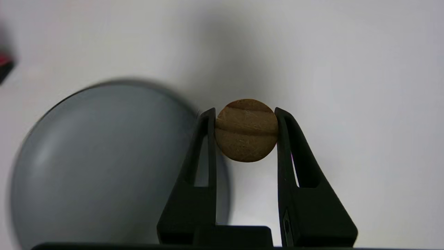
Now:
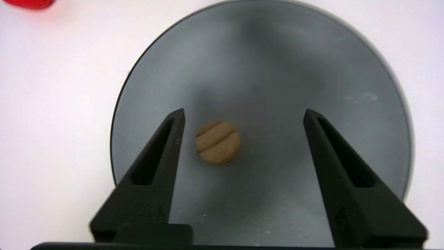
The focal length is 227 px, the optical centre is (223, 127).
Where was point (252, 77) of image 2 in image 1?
[111, 135]
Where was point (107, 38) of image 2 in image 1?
out of view
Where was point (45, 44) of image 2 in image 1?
out of view
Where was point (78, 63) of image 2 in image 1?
out of view
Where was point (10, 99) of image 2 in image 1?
out of view
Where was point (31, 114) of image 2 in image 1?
out of view
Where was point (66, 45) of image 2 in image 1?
out of view
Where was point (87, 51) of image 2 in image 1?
out of view
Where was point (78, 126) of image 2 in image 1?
out of view
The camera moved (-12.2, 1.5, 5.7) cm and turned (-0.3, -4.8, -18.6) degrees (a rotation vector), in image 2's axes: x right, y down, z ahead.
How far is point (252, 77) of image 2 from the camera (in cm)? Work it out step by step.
Same point in image 1: (111, 135)
Lens distortion: small
Without the rotation = (111, 135) rotated by (0.3, 4.8, 18.6) degrees = (137, 102)
Disparity in x = 137 - 252 = -115 px
Pixels from centre = 137 - 223 = -86 px
Depth = (focal length · move right - pixels from centre · move ahead) / disparity = (227 · (-12.2) - (-86) · 5.7) / (-115) = (-2769.4 - (-490.2)) / (-115) = -2279.2 / (-115) = 19.8 cm
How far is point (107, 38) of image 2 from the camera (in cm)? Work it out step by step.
Same point in image 1: out of view, so can't triangulate
Estimated depth ≈ 21.4 cm
